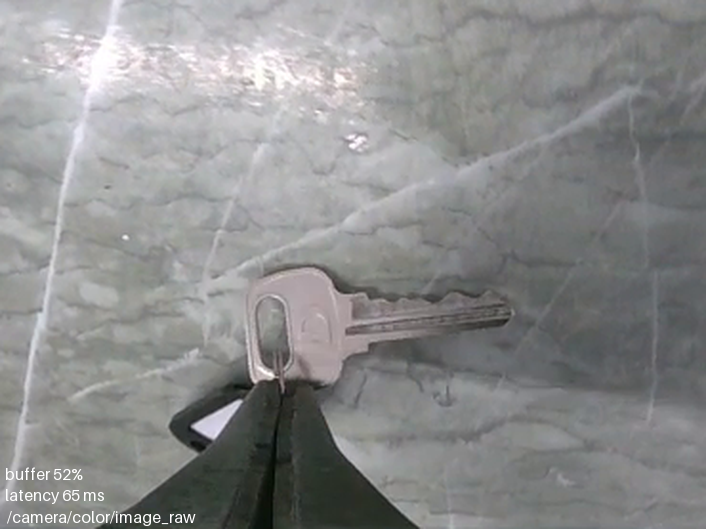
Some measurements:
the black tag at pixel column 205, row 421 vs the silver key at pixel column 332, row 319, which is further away black tag
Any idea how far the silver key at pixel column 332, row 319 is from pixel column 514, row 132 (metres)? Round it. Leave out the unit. 0.05
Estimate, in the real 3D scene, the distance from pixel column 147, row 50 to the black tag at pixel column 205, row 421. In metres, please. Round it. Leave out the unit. 0.09
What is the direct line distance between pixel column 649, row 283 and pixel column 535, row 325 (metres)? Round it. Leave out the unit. 0.02
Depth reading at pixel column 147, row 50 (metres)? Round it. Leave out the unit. 0.14
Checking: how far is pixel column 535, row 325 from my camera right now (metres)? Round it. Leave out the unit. 0.15
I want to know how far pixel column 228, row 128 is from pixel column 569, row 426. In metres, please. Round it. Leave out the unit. 0.09
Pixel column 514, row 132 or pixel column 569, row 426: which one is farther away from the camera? pixel column 569, row 426
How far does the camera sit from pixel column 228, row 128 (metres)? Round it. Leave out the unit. 0.14
